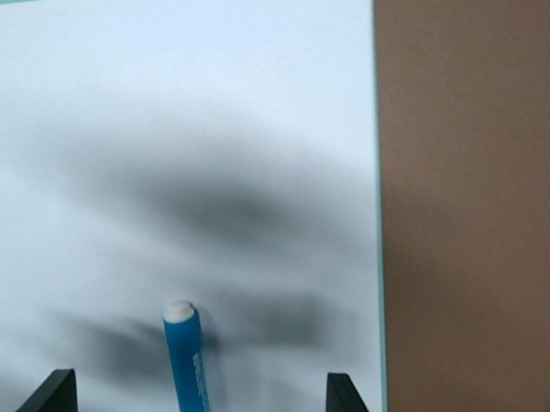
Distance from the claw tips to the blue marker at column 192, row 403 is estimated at 2.1 in.
